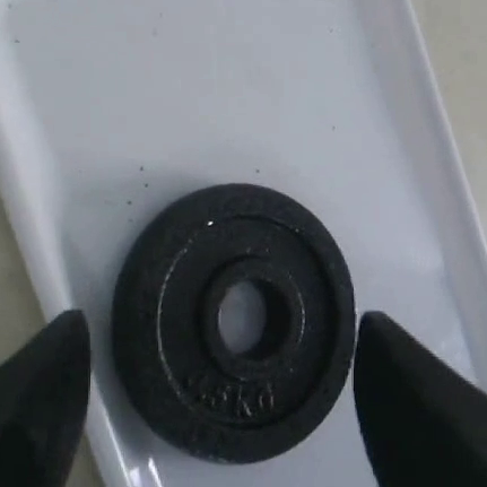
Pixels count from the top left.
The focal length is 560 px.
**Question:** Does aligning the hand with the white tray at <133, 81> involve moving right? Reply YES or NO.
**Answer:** NO

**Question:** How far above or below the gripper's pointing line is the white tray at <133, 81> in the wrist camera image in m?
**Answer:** A correction of 0.042 metres up.

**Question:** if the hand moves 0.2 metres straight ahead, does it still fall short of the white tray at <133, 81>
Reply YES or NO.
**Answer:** NO

